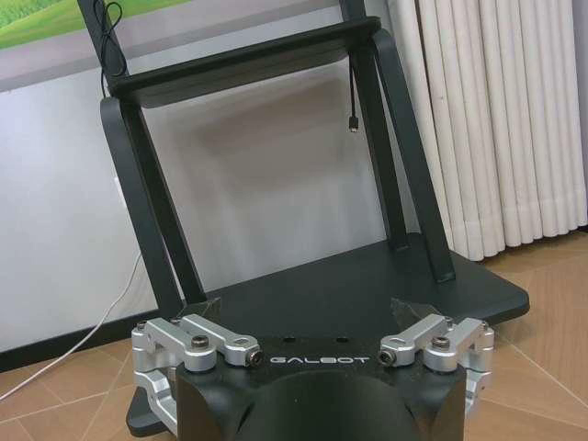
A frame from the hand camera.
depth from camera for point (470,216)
~85.4 cm.
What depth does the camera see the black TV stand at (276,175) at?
~93.8 cm.
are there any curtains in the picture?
yes, there are some hanging on the right side.
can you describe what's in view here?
a black stand with a shelf and a wide flat base stands on a tan tiled floor in front of a pale wall. cream curtains hang on the right, and a white cable runs along the left side. a black and silver gripper is at the bottom of the view.
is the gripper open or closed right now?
it's open
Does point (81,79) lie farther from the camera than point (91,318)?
Nope.
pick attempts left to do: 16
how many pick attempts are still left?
there are 16 pick attempts left.
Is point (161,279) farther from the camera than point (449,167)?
Nope.
